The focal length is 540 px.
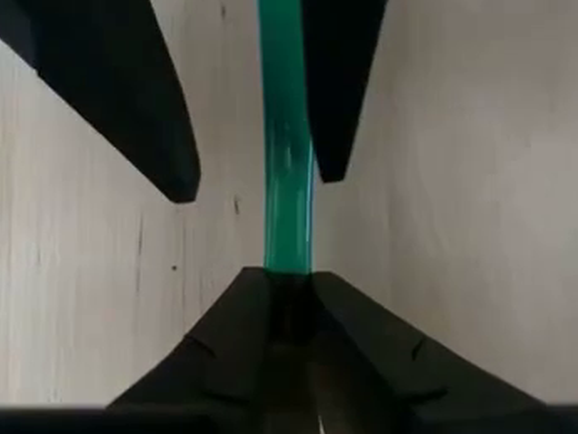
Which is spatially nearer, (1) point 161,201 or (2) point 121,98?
(2) point 121,98

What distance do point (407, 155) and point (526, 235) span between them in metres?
0.029

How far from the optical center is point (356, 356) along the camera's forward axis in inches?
2.94

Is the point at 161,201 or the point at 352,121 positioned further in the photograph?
the point at 161,201

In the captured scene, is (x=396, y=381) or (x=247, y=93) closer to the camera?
(x=396, y=381)

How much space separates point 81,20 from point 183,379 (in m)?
0.048

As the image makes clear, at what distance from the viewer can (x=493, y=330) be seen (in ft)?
0.390

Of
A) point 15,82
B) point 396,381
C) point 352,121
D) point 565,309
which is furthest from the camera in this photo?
point 15,82

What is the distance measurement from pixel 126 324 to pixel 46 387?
0.091ft

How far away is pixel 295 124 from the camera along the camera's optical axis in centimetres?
10.1

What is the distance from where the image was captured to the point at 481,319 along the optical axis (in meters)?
0.119

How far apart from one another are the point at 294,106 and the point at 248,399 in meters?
0.057

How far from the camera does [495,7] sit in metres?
0.121

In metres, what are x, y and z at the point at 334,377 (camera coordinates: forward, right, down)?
(0.086, 0.007, 0.025)

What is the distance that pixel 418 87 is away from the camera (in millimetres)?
123

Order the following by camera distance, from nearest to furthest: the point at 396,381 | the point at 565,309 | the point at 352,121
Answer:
the point at 396,381 → the point at 352,121 → the point at 565,309

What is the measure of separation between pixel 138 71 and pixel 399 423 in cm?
5.7

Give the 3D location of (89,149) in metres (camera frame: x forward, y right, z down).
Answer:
(0.133, -0.051, -0.017)

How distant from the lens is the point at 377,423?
2.69 inches

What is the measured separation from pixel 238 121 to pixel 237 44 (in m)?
0.019

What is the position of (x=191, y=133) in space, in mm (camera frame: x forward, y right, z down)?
(90, -16, -14)

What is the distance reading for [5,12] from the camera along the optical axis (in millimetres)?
67

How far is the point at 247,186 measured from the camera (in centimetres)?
12.6
